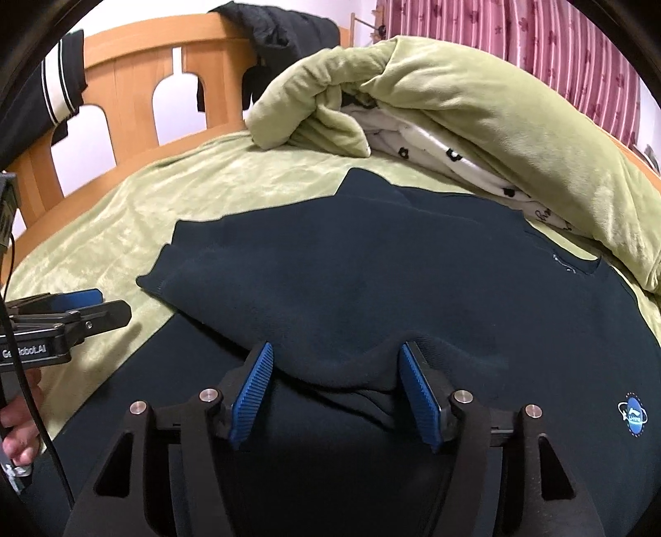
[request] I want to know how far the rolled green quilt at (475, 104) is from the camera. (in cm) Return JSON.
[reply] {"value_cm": 25.1}
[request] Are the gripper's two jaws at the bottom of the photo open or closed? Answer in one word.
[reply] Open
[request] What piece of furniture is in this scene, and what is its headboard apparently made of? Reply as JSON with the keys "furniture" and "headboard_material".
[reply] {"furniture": "bed", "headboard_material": "wood"}
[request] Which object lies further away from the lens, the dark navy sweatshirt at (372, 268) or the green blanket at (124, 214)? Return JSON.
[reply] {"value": "green blanket"}
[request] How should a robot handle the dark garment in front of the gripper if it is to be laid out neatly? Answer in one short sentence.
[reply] Pinch the folded-over fabric gently and pull it out flat, smoothing the wrinkles.
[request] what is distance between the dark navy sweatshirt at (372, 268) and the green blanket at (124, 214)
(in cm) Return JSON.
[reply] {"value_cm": 38.3}
